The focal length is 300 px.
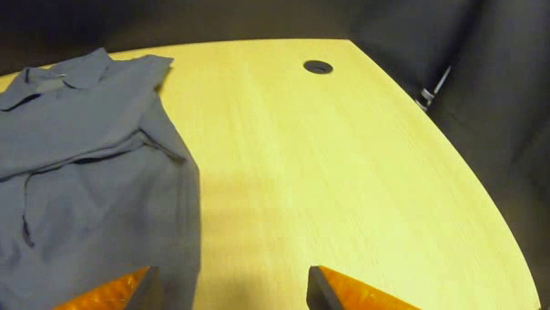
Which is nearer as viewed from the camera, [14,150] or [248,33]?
[14,150]

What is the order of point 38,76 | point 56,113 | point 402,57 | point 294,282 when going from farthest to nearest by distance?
point 402,57, point 38,76, point 56,113, point 294,282

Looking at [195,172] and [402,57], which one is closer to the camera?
[195,172]

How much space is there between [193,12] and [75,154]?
364 millimetres

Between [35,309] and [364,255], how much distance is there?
0.30 m

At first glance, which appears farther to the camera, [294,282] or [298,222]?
[298,222]

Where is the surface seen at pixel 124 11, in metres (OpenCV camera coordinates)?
(-0.260, -0.294, 0.413)

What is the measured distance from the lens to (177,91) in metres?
0.42

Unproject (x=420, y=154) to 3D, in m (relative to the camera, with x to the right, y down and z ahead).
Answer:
(0.200, 0.000, 0.366)

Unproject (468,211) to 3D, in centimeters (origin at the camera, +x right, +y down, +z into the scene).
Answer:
(24.3, 7.9, 29.9)

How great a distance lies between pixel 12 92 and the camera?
353 mm

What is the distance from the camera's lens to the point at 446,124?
24.60 inches

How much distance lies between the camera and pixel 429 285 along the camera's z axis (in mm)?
231

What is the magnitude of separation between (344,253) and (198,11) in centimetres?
50.1

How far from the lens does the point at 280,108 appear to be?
1.364 ft

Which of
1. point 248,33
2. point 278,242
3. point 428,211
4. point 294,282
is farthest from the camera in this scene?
point 248,33

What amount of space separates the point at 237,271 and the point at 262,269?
2.2cm

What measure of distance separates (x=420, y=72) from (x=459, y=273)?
583 millimetres

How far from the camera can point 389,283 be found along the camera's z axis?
0.772ft

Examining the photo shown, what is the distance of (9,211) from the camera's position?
0.21m

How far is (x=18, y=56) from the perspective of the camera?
0.40 meters

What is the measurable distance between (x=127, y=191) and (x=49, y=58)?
0.45 metres

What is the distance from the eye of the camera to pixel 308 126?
1.280 feet
